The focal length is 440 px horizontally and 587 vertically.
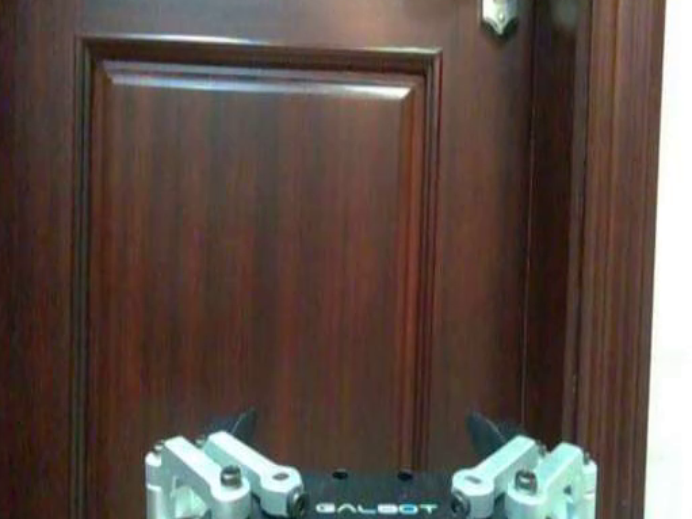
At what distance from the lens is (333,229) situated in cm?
53.6

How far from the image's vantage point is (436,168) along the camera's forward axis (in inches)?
21.24

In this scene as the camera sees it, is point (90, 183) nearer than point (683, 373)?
No

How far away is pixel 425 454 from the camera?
1.755ft

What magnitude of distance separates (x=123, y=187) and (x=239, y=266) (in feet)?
0.516

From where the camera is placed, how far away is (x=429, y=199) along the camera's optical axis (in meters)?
0.539

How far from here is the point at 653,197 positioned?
1.391ft

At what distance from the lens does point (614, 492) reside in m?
0.421

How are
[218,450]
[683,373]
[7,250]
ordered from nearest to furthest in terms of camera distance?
[218,450] < [683,373] < [7,250]

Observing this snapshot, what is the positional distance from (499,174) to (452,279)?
11.2 centimetres

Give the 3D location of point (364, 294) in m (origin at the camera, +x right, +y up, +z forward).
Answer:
(0.023, -0.032, 0.536)

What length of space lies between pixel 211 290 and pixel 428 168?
0.288 m

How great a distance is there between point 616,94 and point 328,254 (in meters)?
0.326

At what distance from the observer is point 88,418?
526 mm

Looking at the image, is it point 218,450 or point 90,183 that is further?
point 90,183

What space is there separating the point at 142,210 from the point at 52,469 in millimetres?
264

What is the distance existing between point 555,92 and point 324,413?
1.257ft

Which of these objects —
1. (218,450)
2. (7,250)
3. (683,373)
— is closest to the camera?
(218,450)

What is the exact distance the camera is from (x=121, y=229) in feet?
1.733

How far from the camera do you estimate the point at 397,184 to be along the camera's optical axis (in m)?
0.538

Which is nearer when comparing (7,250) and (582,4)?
(582,4)

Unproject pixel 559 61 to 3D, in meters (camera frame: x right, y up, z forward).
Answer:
(0.233, 0.161, 0.481)

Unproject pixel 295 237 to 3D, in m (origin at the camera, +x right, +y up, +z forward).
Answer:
(-0.061, 0.020, 0.534)
